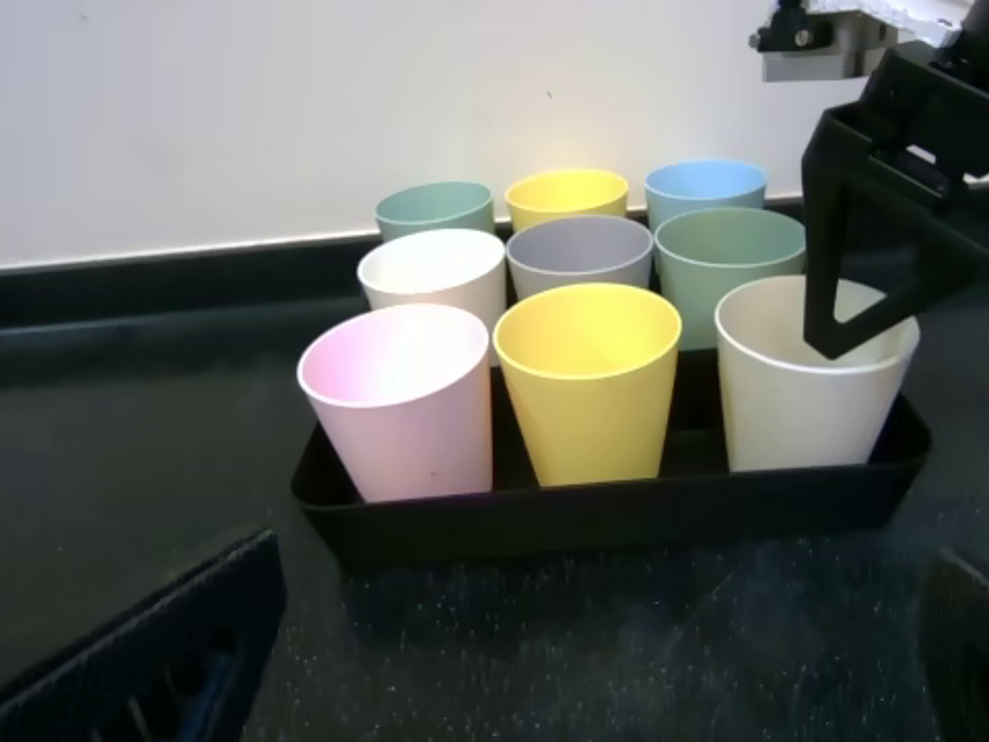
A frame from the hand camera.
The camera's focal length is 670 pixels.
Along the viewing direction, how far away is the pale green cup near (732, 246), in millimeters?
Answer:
About 360 mm from the camera.
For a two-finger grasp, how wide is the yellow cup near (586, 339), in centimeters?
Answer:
6.3 cm, roughly.
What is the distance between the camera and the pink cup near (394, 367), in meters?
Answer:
Around 0.294 m.
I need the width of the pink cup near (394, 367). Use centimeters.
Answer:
About 6.6 cm across.
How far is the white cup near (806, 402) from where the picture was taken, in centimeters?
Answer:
Looks like 24.3 cm.
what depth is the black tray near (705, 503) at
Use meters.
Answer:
0.264 m or so.
